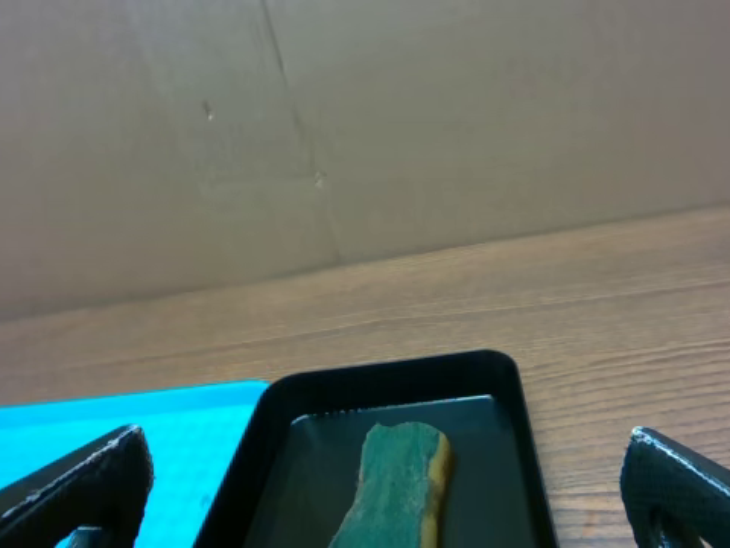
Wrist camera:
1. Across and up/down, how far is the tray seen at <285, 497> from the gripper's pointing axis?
Move 6.6 centimetres left and 19.7 centimetres down.
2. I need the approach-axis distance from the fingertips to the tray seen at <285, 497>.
16.0 centimetres more.
